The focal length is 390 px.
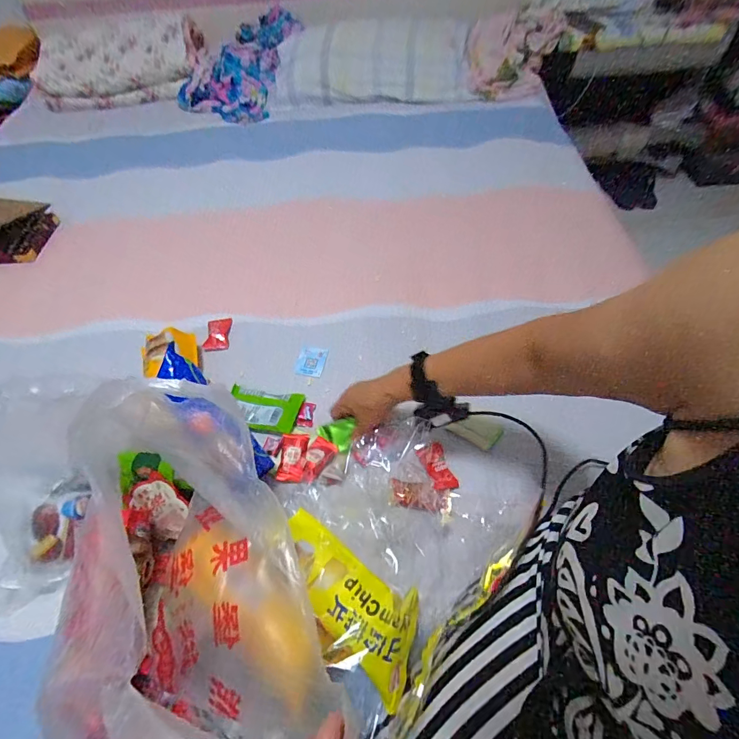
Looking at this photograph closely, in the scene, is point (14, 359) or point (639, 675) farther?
point (14, 359)

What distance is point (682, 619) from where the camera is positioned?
0.661 feet

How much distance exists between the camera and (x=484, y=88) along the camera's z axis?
116.3 centimetres

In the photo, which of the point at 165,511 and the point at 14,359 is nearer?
the point at 165,511

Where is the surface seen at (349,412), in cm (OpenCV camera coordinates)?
(-2.8, 6.3, 56.1)

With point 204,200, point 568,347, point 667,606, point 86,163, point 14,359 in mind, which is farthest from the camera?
point 86,163

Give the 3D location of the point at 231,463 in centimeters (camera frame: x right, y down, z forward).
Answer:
(-14.9, 10.2, 42.4)

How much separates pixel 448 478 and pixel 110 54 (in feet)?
5.58

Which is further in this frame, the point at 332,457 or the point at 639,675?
the point at 332,457

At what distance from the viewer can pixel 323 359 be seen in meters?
0.69

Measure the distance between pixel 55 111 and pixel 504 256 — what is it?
1558 millimetres

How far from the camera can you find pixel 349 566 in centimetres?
42.8

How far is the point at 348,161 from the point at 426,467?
3.004 ft

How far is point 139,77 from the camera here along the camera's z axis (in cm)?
132.2

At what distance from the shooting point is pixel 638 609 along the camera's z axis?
221mm

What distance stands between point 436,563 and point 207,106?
1.44 meters

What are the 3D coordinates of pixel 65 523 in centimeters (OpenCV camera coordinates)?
(-38.3, 19.6, 49.9)

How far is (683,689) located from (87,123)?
1.93 meters

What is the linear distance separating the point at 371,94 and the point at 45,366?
1127 millimetres

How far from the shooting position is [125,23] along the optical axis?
1291 millimetres

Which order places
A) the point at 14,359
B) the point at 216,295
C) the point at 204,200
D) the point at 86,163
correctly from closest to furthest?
the point at 14,359 < the point at 216,295 < the point at 204,200 < the point at 86,163

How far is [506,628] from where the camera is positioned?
0.38 m

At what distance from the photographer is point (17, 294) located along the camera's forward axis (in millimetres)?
951
